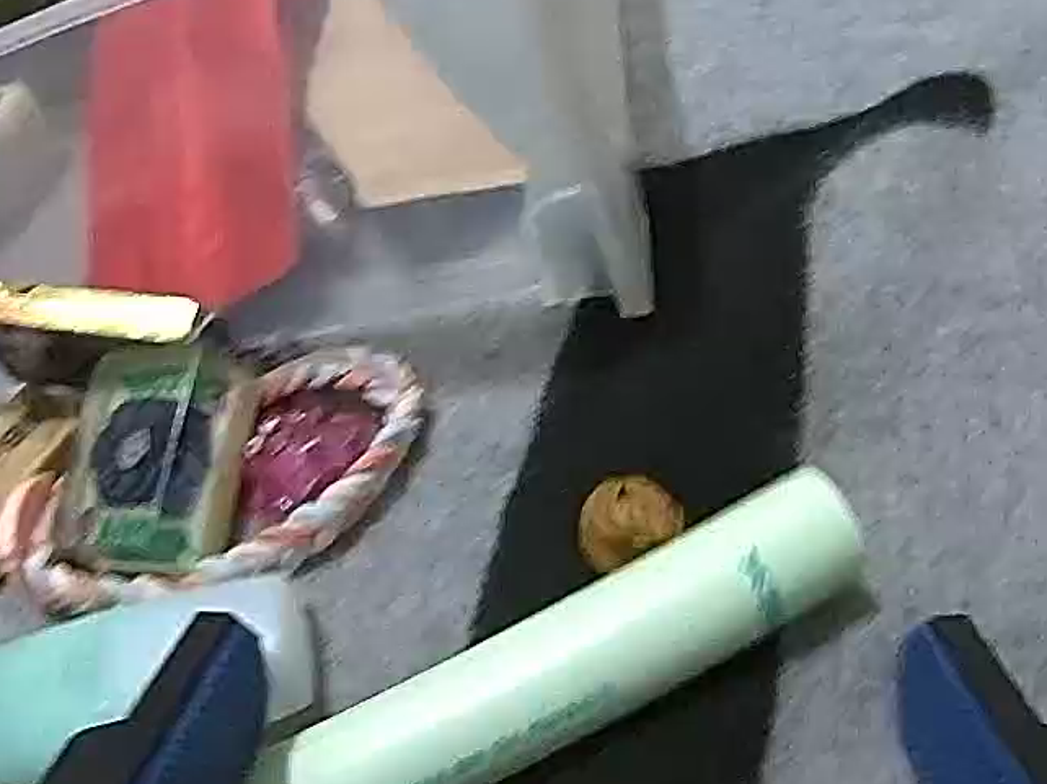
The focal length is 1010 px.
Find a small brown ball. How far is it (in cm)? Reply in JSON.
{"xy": [631, 522], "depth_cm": 12.6}
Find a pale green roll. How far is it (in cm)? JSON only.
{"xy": [563, 698], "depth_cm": 11.1}
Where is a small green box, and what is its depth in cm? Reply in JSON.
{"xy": [155, 462], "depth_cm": 14.4}
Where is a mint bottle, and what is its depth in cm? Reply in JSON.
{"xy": [57, 706], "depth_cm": 12.1}
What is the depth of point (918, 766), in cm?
9.9
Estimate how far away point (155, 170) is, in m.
0.143
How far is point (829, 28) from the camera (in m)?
0.190
